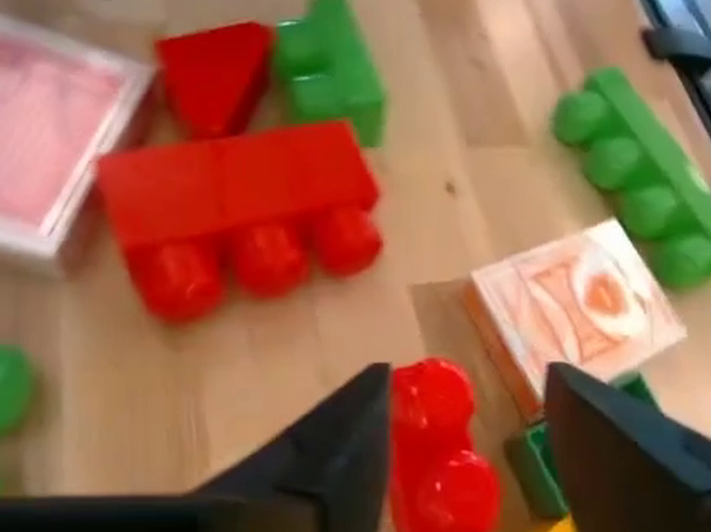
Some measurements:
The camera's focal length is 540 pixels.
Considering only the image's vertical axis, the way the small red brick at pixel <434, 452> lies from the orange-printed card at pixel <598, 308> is down.
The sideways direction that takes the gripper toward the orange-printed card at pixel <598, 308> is right.
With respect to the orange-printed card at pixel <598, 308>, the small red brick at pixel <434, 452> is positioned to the left in the frame.
